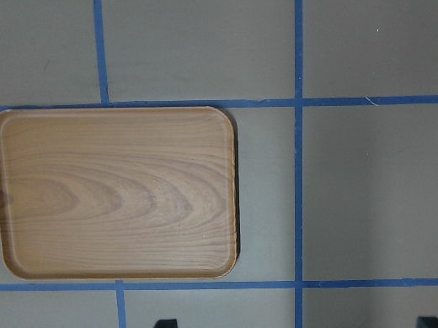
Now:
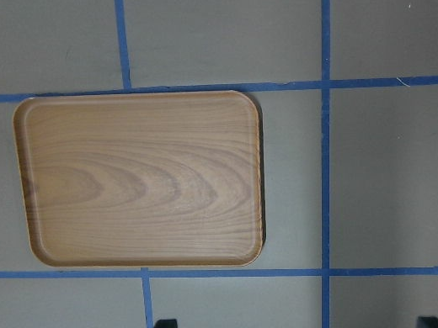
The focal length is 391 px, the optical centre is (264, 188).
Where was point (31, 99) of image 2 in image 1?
[8, 111]
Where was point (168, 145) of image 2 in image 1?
[144, 159]
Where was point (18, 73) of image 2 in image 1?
out of view
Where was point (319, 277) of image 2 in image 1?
[292, 290]
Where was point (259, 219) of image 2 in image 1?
[233, 232]
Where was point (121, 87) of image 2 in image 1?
[99, 101]
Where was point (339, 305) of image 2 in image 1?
[312, 317]
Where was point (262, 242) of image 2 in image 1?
[236, 255]
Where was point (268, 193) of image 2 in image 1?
[242, 207]
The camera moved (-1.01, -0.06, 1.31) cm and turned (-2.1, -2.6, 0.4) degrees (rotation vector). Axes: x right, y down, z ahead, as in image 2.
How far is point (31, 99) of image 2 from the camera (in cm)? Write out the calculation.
Match in image 1: (8, 111)
Lens distortion: small
Without the rotation = (8, 111) rotated by (2.1, 2.6, -0.4) degrees = (30, 100)
Shift in x = 30 − 31 = -1 px, too small to triangulate
Estimated depth ≈ 48.8 cm
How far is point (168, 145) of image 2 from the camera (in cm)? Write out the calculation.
Match in image 1: (144, 159)
Lens distortion: small
Without the rotation = (144, 159) rotated by (2.1, 2.6, -0.4) degrees = (163, 146)
Shift in x = 163 − 168 = -5 px, too small to triangulate
Estimated depth ≈ 49.2 cm
